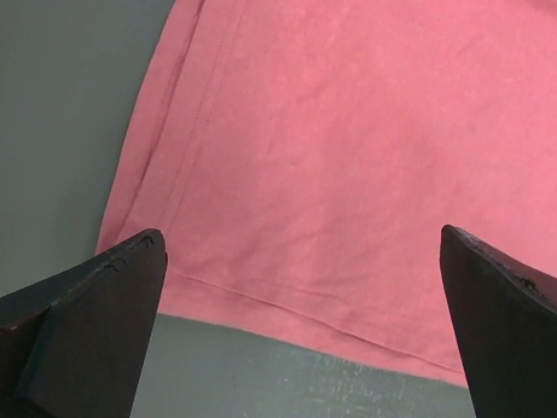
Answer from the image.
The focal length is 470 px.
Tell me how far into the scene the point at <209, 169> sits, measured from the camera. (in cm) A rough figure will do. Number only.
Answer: 25
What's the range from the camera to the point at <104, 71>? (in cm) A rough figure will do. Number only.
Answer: 25
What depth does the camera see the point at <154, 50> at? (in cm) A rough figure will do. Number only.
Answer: 25
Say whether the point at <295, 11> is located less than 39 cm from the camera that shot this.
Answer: yes
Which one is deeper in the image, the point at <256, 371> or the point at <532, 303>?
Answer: point at <256, 371>
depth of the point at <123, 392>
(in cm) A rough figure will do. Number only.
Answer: 12
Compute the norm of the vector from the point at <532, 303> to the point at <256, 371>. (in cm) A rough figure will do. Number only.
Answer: 19
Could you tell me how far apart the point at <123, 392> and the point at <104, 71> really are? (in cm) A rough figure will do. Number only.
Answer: 18
